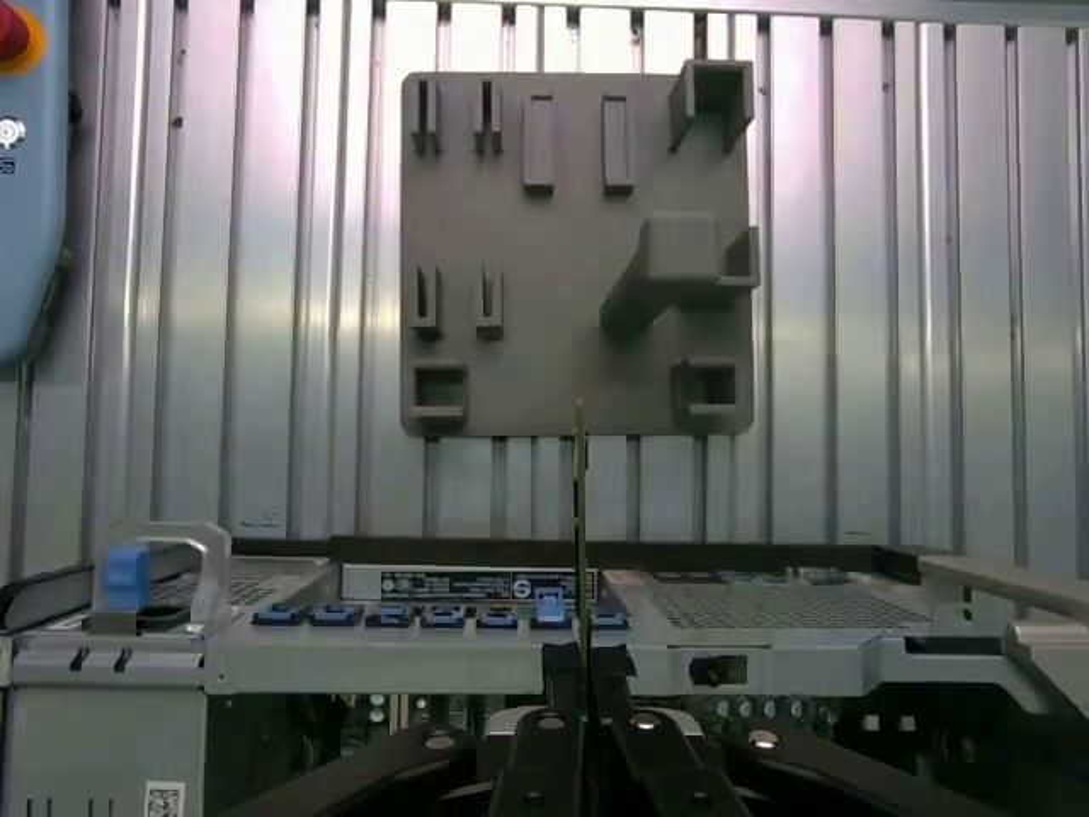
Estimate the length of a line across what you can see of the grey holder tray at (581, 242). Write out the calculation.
Real span ≈ 20.0 cm
Edges: (402, 248), (756, 248)
Span in the image = 756 - 402 = 354 px
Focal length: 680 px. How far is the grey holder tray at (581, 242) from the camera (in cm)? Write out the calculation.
Depth = focal length · real span / span in the image = 680 · 20.0 / 354 = 38.4 cm
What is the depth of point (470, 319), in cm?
39.3
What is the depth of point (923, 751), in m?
0.37
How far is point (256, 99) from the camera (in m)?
0.41
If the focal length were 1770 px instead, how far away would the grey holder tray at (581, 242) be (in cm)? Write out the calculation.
Depth = focal length · real span / span in the image = 1770 · 20.0 / 354 = 100.0 cm
